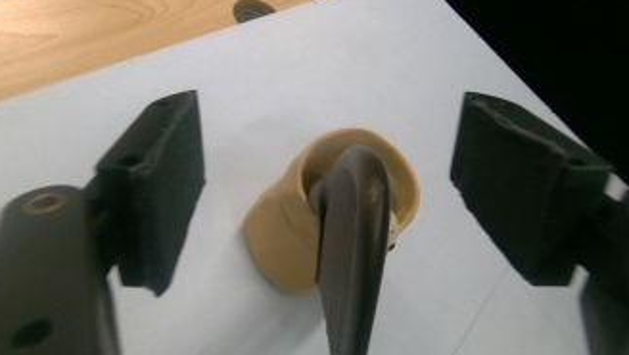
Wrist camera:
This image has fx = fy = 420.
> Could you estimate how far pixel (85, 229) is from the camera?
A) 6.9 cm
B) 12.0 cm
A
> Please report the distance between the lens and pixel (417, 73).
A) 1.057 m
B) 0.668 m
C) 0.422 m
C
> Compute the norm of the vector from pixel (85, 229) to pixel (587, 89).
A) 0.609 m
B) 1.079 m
B
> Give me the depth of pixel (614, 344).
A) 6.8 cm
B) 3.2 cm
A
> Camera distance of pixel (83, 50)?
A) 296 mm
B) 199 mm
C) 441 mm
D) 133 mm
A
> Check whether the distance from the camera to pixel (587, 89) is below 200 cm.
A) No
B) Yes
B
